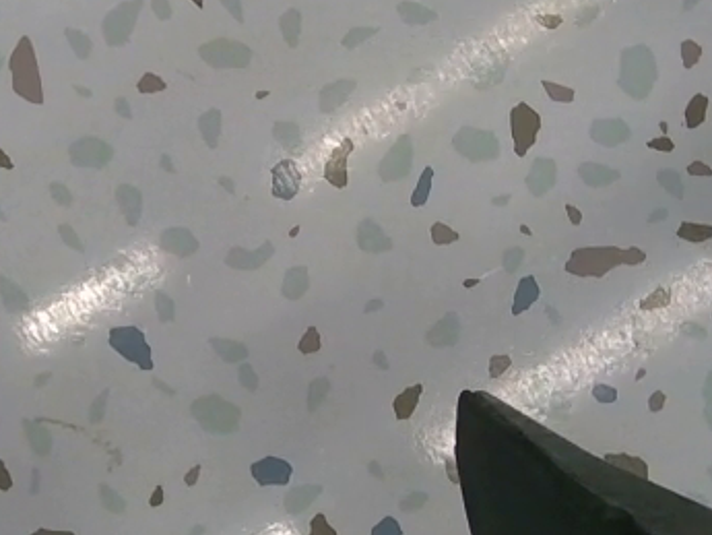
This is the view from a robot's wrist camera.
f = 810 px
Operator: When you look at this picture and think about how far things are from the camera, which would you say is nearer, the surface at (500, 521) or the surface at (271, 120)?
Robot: The surface at (500, 521).
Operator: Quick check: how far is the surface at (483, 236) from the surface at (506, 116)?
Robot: 48 millimeters.
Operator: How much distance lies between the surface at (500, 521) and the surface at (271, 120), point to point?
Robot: 222 millimeters.
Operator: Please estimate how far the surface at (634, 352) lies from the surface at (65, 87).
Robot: 248 millimeters.
